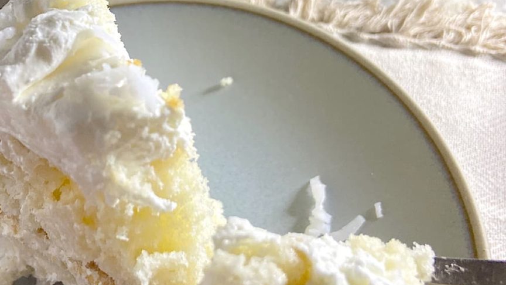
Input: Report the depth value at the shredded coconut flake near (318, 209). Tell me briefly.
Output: That's 221 mm.
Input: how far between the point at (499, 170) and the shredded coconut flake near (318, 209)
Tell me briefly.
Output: Just about 48 mm.
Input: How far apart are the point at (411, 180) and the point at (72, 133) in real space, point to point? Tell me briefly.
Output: approx 90 mm
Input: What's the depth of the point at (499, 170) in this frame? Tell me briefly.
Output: Depth: 233 mm.
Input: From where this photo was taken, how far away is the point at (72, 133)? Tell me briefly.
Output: Estimated at 168 mm.
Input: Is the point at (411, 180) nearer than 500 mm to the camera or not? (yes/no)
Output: Yes.
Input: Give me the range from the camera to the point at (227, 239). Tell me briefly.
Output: About 166 mm.
